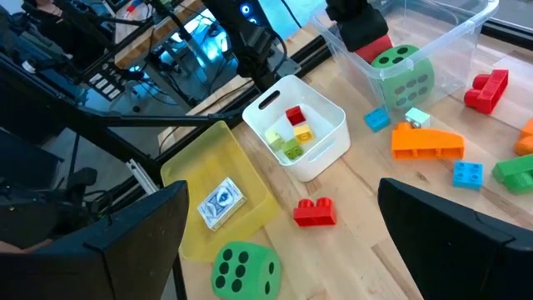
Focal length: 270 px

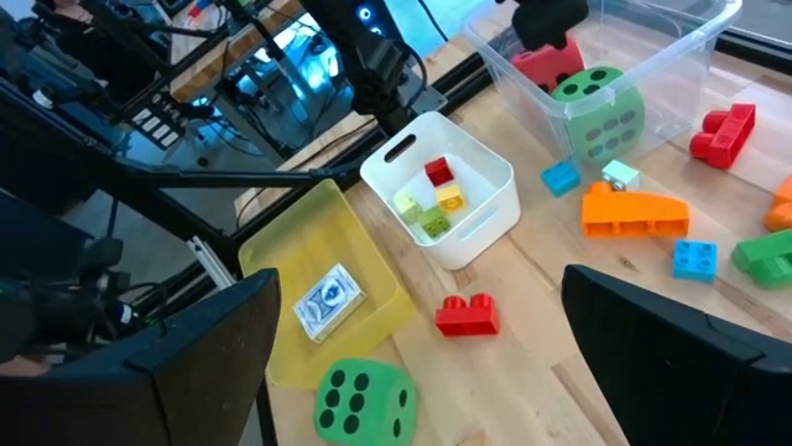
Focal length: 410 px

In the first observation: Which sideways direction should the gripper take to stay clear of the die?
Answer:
left
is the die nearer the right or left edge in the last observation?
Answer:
right
